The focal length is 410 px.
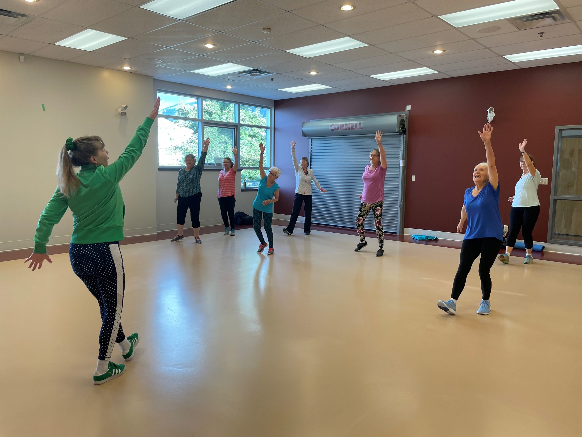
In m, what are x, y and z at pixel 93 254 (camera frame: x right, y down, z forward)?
(-1.14, 0.21, 2.38)

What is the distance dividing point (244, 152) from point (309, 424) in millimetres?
8595

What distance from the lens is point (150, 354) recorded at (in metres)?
2.93

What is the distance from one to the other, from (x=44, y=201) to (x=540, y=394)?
23.1 feet

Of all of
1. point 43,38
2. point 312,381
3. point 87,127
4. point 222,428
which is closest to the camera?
point 222,428

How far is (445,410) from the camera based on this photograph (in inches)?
89.5

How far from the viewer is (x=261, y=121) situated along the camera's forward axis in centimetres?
1062

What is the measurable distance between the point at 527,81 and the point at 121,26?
636 centimetres

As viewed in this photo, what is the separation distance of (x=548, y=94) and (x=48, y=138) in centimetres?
816

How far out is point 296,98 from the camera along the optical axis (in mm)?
10297

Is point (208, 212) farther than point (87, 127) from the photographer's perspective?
Yes

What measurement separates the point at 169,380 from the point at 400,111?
739 cm

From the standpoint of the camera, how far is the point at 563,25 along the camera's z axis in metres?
4.96

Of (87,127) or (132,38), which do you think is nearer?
(132,38)

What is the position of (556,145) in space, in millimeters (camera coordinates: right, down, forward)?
(4326, -1189, 6758)

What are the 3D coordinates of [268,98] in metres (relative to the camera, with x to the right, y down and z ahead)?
(-0.57, -3.03, 10.47)

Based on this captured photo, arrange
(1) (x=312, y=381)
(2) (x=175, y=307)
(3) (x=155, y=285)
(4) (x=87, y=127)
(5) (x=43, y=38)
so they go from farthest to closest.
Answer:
(4) (x=87, y=127) → (5) (x=43, y=38) → (3) (x=155, y=285) → (2) (x=175, y=307) → (1) (x=312, y=381)

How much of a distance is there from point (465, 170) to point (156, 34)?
5.76m

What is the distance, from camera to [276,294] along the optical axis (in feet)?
14.1

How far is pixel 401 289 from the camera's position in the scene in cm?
456

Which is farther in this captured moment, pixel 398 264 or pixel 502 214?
pixel 502 214

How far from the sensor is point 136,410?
2.25 m

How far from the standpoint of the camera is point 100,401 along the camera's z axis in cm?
234
